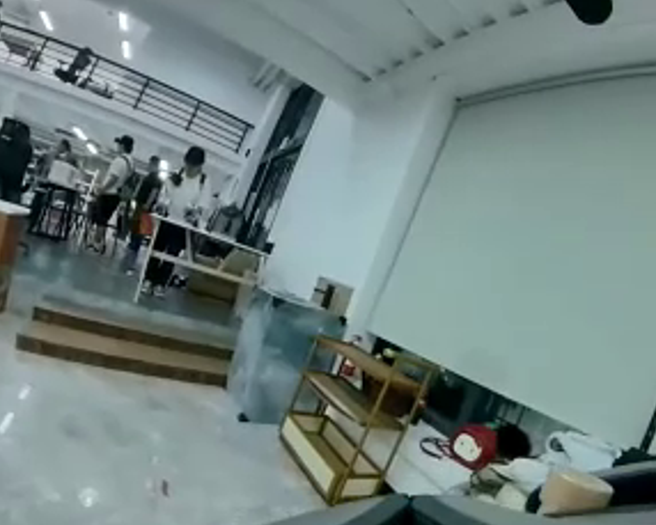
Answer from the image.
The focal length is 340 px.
Question: camera to point [173, 500] distance pls
Tell me briefly.
Answer: It's 111 centimeters away.

Question: Give me the depth of point [588, 507]. Tell me briefly.
Answer: The depth is 9 centimeters.

Question: Could you check if point [395, 152] is closer to the camera than 130 centimeters?
Answer: No

